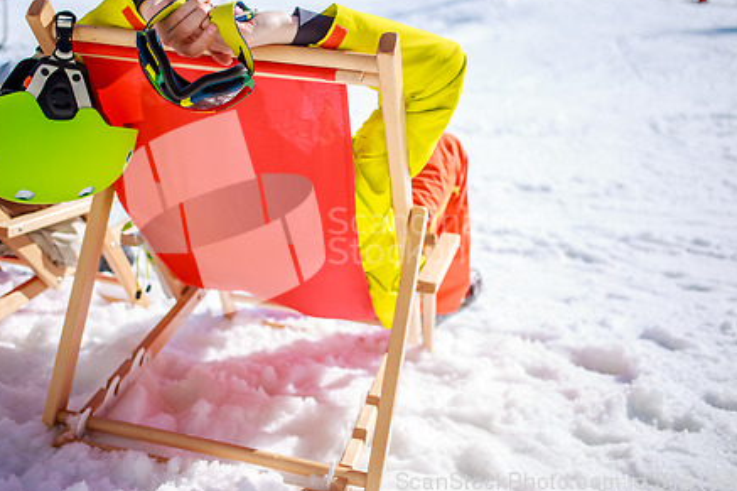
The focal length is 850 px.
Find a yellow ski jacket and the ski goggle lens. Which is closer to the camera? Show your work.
Yellow ski jacket: at (370, 147), depth ≈ 149.7 cm
Ski goggle lens: at (208, 83), depth ≈ 126.6 cm
Comparison: 126.6 < 149.7
Closer to the camera: ski goggle lens
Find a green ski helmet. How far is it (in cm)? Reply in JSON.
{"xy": [46, 132], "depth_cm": 140.6}
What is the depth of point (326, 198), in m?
1.50
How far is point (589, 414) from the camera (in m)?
1.78
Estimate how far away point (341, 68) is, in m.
1.28
